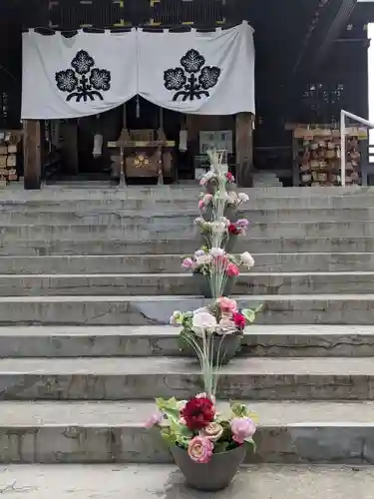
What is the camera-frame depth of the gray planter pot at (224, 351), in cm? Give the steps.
Edges: (197, 343), (242, 338)
Physical size across the view: about 27.5 cm
Size in pixels = sqrt((242 - 197)^2 + (343 - 338)^2) = 45 px
Focal length: about 590 px
Distance = focal length * physical size / size in pixels = 590 * 27.5 / 45 = 360.6 cm
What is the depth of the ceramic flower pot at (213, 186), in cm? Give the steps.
Edges: (205, 188), (236, 186)
Physical size across the view: about 32.7 cm
Size in pixels = sqrt((236 - 205)^2 + (188 - 186)^2) = 31 px
Distance = focal length * physical size / size in pixels = 590 * 32.7 / 31 = 622.4 cm
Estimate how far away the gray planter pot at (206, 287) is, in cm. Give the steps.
Edges: (192, 276), (236, 281)
Physical size across the view: about 32.3 cm
Size in pixels = sqrt((236 - 192)^2 + (281 - 276)^2) = 44 px
Distance = focal length * physical size / size in pixels = 590 * 32.3 / 44 = 433.1 cm
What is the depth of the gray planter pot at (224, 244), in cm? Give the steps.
Edges: (201, 240), (236, 240)
Physical size across the view: about 30.8 cm
Size in pixels = 236 - 201 = 35 px
Distance = focal length * physical size / size in pixels = 590 * 30.8 / 35 = 519.2 cm
